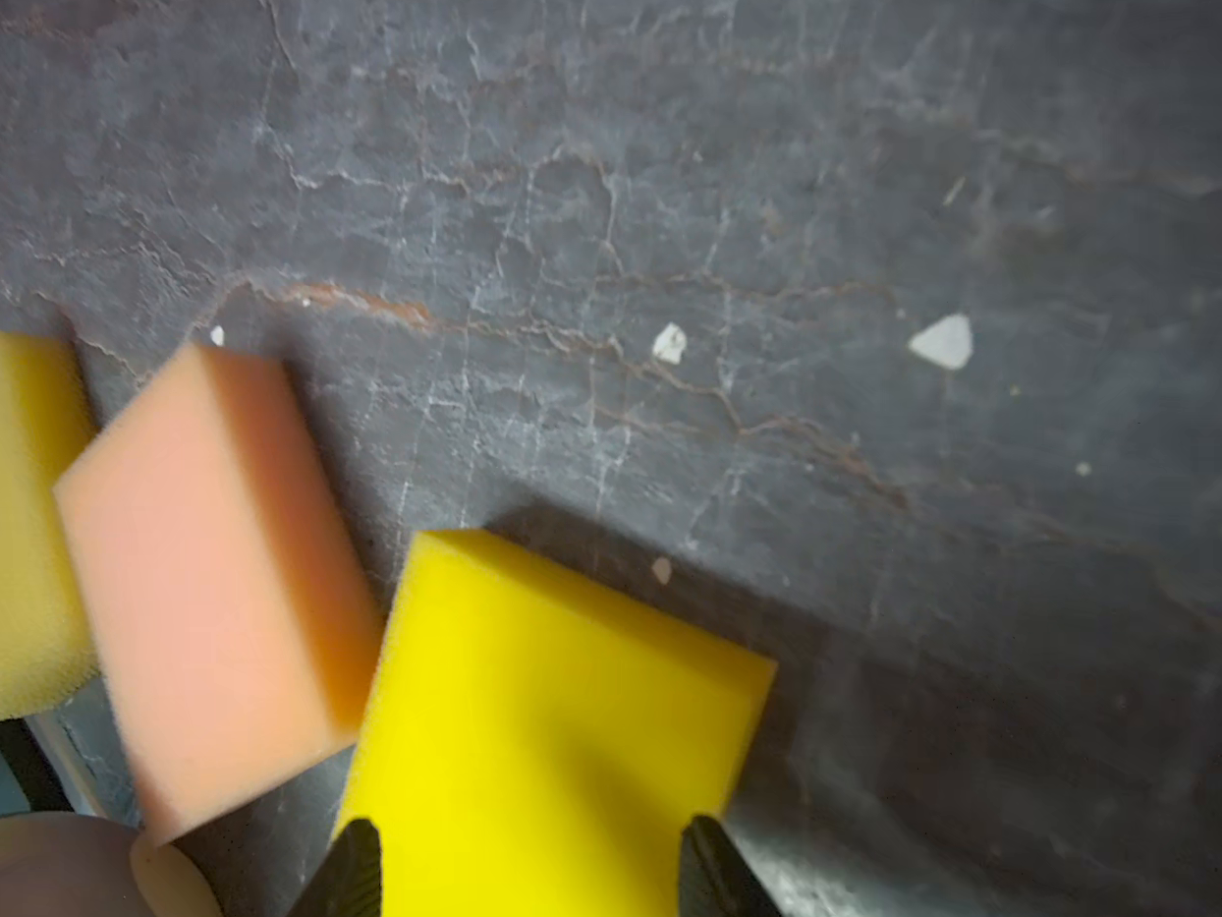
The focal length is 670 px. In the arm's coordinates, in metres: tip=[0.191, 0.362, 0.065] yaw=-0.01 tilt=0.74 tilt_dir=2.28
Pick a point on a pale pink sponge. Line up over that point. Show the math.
Pale pink sponge: pixel (232, 618)
Spot straight below the gripper: (577, 803)
Gap right in the picture: about -0.086 m
Gap up in the picture: about 0.025 m
Picture right, in the arm's axes = (cos(yaw), sin(yaw)) = (cos(-0.01), sin(-0.01)) = (1.000, -0.010)
Picture up, in the arm's axes = (-sin(yaw), cos(yaw)) = (0.010, 1.000)
Move = gap right * picture right + gap up * picture up = -0.086 * (1.000, -0.010) + 0.025 * (0.010, 1.000) = (-0.086, 0.026) m
Goal = tip + move = (0.191, 0.362) + (-0.086, 0.026) = (0.105, 0.388) m
Distance to move = sqrt((-0.086)^2 + 0.026^2) = 0.090 m
Lined up before moving (within 0.02 m)? 0.090 >= 0.02, so no
